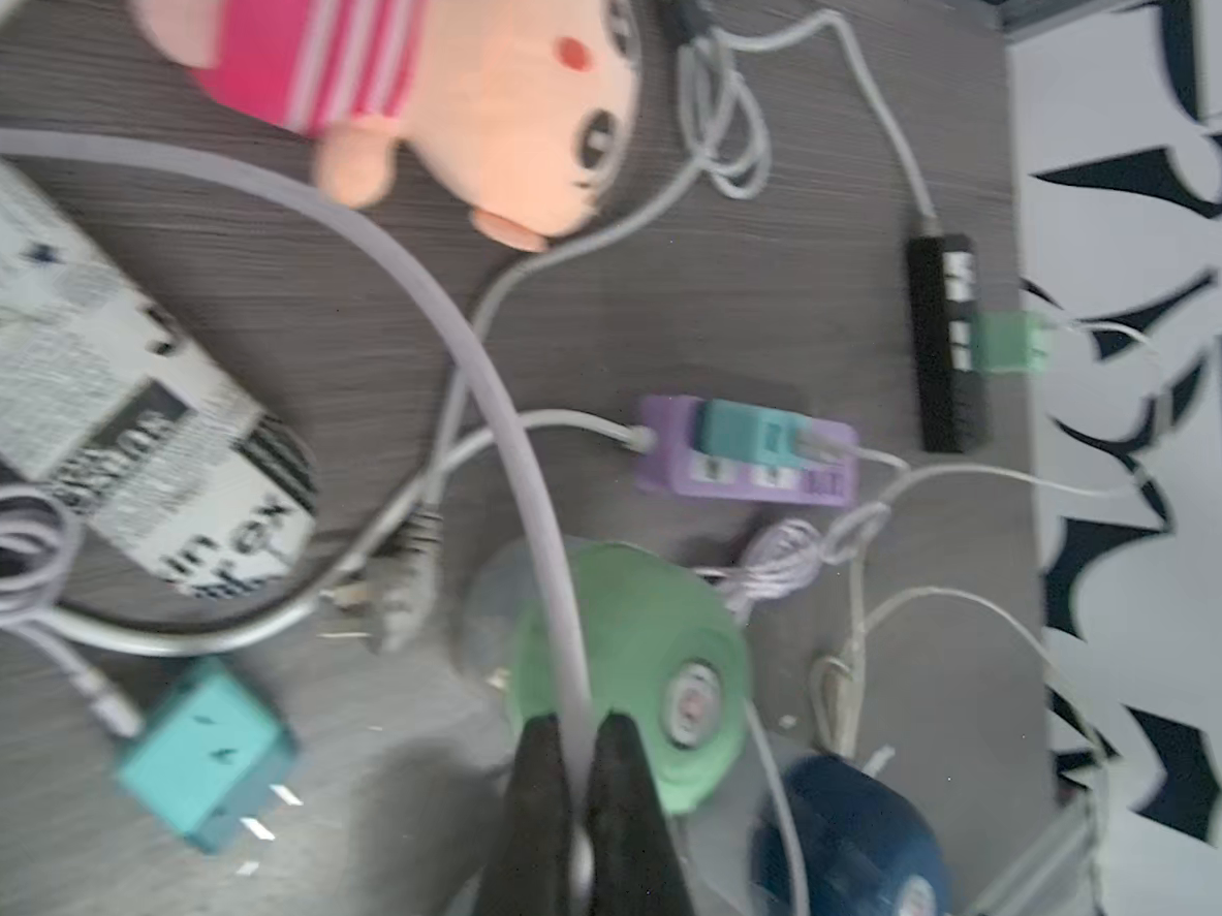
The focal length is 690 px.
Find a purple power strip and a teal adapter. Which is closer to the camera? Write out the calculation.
Purple power strip: pixel (675, 467), depth: about 35.1 cm
Teal adapter: pixel (207, 764), depth: about 23.1 cm
Depths: 23.1 < 35.1
Closer: teal adapter
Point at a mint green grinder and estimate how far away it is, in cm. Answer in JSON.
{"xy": [661, 635], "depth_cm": 24.1}
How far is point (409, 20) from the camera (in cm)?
23.2
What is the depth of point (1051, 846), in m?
0.620
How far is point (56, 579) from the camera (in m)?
0.224
